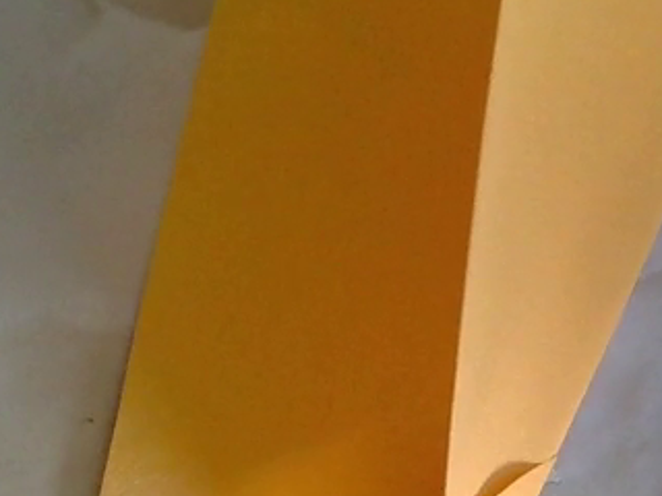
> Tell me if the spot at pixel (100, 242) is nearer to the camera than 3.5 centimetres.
no
